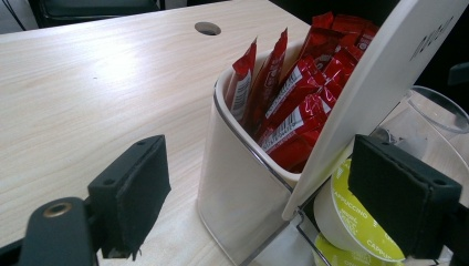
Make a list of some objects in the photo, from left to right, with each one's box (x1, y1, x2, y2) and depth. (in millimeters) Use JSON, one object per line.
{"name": "white plastic container", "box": [198, 0, 469, 265], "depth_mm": 131}
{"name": "red snack packet", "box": [225, 39, 257, 122], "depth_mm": 117}
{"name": "red snack packet", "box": [242, 29, 288, 135], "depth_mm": 140}
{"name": "red snack packet", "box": [254, 55, 326, 140], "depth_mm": 126}
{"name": "red snack packet", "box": [261, 94, 327, 171], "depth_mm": 117}
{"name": "red snack packet", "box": [299, 24, 344, 70], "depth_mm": 162}
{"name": "red snack packet", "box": [312, 12, 334, 29], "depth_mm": 167}
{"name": "red snack packet", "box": [321, 49, 357, 114], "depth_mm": 157}
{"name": "red snack packet", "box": [331, 14, 369, 35], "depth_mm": 174}
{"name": "red snack packet", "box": [340, 33, 361, 48], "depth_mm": 176}
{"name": "red snack packet", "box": [344, 45, 364, 61], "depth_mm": 167}
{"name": "red snack packet", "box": [356, 23, 378, 51], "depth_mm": 181}

